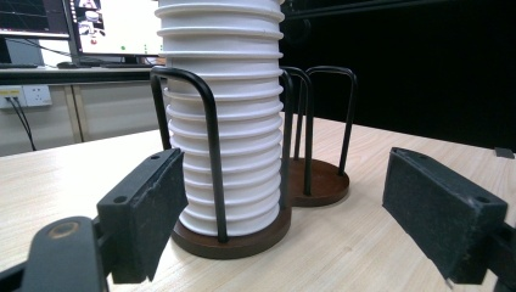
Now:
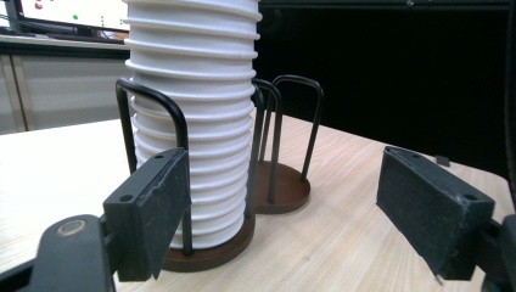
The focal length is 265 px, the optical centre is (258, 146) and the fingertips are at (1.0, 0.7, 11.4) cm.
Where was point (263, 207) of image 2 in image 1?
[299, 199]
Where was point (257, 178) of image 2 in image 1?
[291, 173]
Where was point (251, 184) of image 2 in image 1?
[285, 177]
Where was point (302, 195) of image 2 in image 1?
[341, 187]
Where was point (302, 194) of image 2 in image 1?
[340, 186]
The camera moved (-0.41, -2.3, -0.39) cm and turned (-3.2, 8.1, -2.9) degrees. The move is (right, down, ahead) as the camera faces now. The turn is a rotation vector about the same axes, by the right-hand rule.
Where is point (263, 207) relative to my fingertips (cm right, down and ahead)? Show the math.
Same point in image 1: (299, 199)
Lens distortion: small
Without the rotation = (299, 199) rotated by (3.2, -8.1, 2.9) degrees = (259, 184)
Parallax in y = 184 - 207 = -23 px
Pixels from centre = 184 - 146 = 38 px
Depth = (focal length * move down - pixels from centre * move ahead) / parallax = (265 * (-2.3) - 38 * (-0.39)) / (-23) = (-609.5 - (-14.82)) / (-23) = -594.68 / (-23) = 25.9 cm
Right of the camera = (x - centre x) * depth / focal length = (263 - 258) * 25.9 / 265 = 0.5 cm
Down from the camera = (y - centre y) * depth / focal length = (207 - 146) * 25.9 / 265 = 6.0 cm
From the fingertips = (right, down, depth) - fingertips = (0.5, 6.0, 25.9) - (1.0, 0.7, 11.4) = (-0.5, 5.3, 14.5) cm
Between the fingers? no
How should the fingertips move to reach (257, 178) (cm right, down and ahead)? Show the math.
Same point in image 1: (291, 173)
Lens distortion: small
Without the rotation = (291, 173) rotated by (3.2, -8.1, 2.9) degrees = (252, 159)
Parallax in y = 159 - 178 = -19 px
Pixels from centre = 159 - 146 = 13 px
Depth = (focal length * move down - pixels from centre * move ahead) / parallax = (265 * (-2.3) - 13 * (-0.39)) / (-19) = (-609.5 - (-5.07)) / (-19) = -604.43 / (-19) = 31.8 cm
Right of the camera = (x - centre x) * depth / focal length = (257 - 258) * 31.8 / 265 = -0.1 cm
Down from the camera = (y - centre y) * depth / focal length = (178 - 146) * 31.8 / 265 = 3.8 cm
From the fingertips = (right, down, depth) - fingertips = (-0.1, 3.8, 31.8) - (1.0, 0.7, 11.4) = (-1.1, 3.1, 20.4) cm
Between the fingers? no
